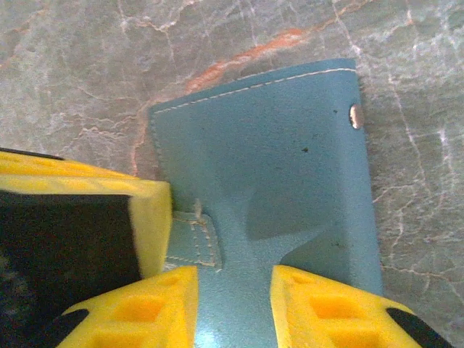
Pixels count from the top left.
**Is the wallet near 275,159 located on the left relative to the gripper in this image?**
no

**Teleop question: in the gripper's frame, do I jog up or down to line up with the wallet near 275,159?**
up

